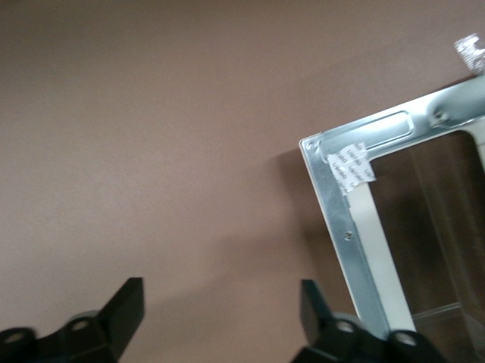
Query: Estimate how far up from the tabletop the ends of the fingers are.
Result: about 119 mm
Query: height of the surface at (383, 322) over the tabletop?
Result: about 47 mm
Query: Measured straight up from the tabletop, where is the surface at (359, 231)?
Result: about 45 mm
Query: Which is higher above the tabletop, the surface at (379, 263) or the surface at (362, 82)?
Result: the surface at (379, 263)
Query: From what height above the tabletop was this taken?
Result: about 272 mm
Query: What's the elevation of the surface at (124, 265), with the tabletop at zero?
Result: about 0 mm
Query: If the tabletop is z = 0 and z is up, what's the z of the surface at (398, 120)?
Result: about 42 mm
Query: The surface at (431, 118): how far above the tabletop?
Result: about 41 mm
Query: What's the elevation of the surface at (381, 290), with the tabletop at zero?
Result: about 45 mm
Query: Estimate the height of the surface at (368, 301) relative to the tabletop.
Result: about 47 mm
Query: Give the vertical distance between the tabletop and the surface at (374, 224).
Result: about 43 mm
